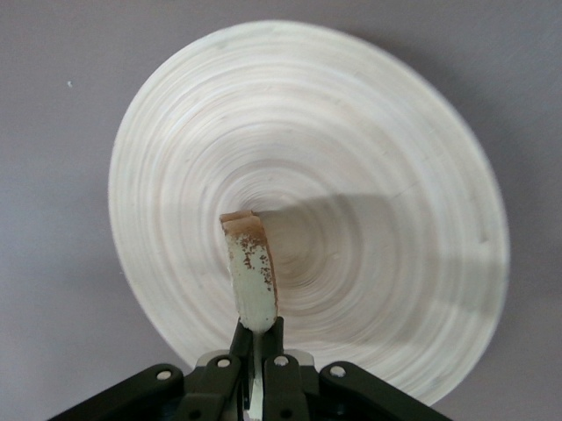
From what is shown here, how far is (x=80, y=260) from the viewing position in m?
0.353

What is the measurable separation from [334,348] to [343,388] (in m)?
0.154

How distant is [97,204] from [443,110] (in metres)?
0.301

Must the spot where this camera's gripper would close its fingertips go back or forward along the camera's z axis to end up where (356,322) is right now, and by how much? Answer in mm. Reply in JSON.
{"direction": "forward", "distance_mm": 75}

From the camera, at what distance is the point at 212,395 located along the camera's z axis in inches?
3.69

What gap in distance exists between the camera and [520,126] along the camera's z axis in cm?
19.6

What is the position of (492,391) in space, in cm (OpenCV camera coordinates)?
(15.2, 13.1, 24.5)

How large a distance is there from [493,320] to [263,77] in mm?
199

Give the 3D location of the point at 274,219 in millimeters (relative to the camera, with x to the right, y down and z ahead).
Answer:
(-6, 6, 247)

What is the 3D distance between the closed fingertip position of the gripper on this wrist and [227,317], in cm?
13.4

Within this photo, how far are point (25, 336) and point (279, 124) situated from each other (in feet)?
1.449

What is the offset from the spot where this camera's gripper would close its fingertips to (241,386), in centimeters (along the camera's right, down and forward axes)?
(-0.4, 0.2, -4.5)

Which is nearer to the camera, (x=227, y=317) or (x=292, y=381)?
(x=292, y=381)

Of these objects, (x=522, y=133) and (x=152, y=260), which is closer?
(x=522, y=133)

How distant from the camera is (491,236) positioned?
7.26 inches

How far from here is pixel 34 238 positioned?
0.368 metres

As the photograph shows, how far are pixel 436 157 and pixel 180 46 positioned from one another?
0.193 metres

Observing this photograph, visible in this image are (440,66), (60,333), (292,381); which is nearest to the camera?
(292,381)

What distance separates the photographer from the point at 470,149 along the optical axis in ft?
0.570

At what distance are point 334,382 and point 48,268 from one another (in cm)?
38.7

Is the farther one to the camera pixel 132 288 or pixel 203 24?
pixel 132 288

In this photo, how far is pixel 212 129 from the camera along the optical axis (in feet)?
0.790

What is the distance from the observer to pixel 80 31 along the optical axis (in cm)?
27.2

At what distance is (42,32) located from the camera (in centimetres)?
28.6

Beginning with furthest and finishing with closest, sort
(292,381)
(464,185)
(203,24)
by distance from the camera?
1. (203,24)
2. (464,185)
3. (292,381)

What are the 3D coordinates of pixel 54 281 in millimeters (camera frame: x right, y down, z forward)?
(-255, 78, 377)

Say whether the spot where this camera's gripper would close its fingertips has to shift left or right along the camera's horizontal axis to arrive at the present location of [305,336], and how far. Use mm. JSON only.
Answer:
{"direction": "right", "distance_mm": 27}
